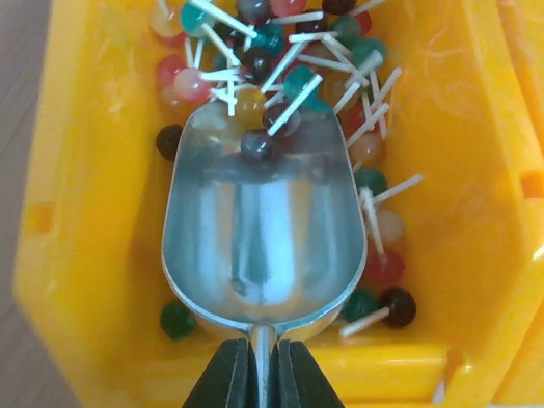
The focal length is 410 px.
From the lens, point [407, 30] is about 14.7 cm away.
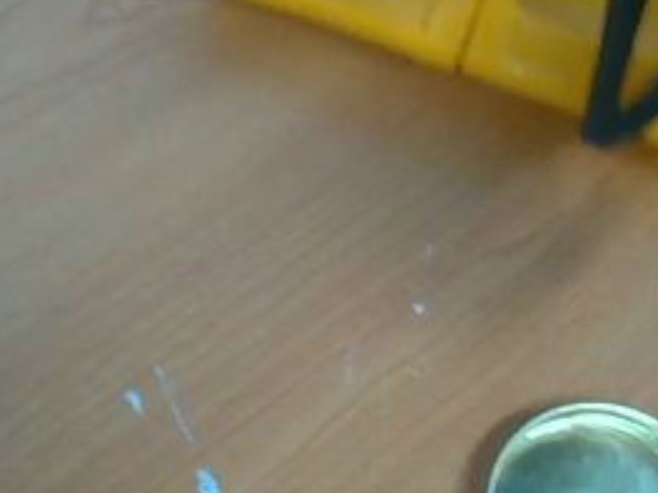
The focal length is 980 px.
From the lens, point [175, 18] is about 40.8 cm away.
